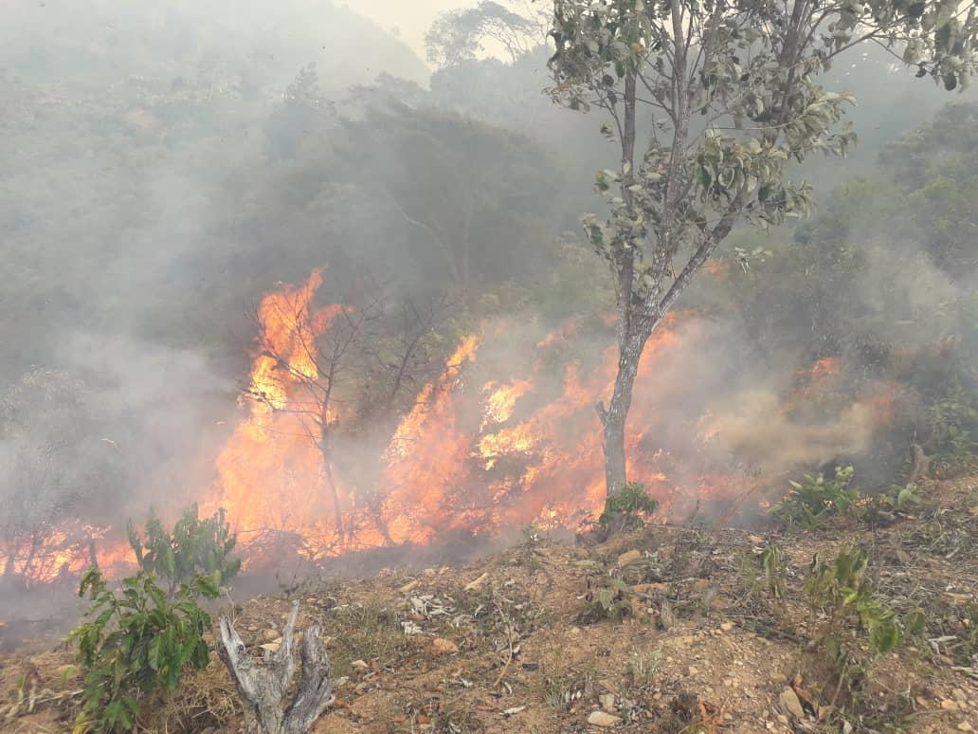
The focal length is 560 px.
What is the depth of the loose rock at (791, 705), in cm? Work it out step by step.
Edge pixels: (783, 688), (800, 720)
True span ≈ 20.6 cm
Span in the image = √((800 - 783)² + (720 - 688)²) = 36 px
Depth = focal length · true span / span in the image = 560 · 20.6 / 36 = 320.4 cm
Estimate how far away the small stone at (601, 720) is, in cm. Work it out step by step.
Edge pixels: (587, 716), (620, 722)
True span ≈ 19.2 cm
Span in the image = √((620 - 587)² + (722 - 716)²) = 34 px
Depth = focal length · true span / span in the image = 560 · 19.2 / 34 = 316.2 cm
